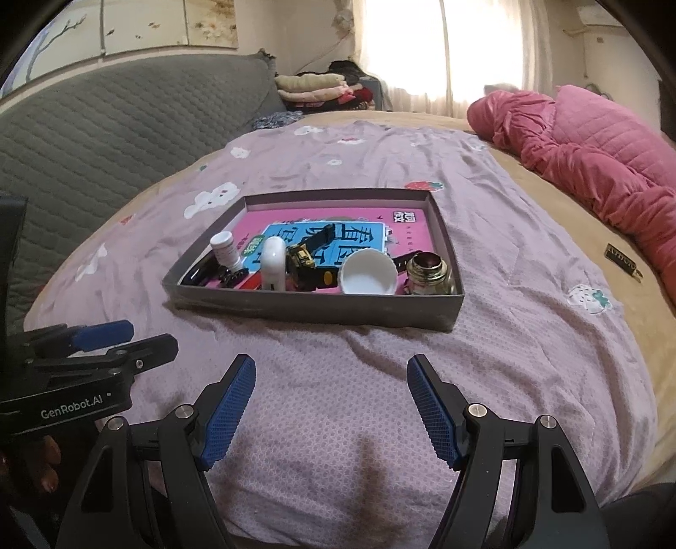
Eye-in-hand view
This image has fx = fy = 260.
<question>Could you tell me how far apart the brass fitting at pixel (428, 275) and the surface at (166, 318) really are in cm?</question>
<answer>The 3D distance between the brass fitting at pixel (428, 275) and the surface at (166, 318) comes to 27.1 cm.</answer>
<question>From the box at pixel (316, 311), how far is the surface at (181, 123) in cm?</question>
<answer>As the crow flies, the box at pixel (316, 311) to the surface at (181, 123) is 107.6 cm.</answer>
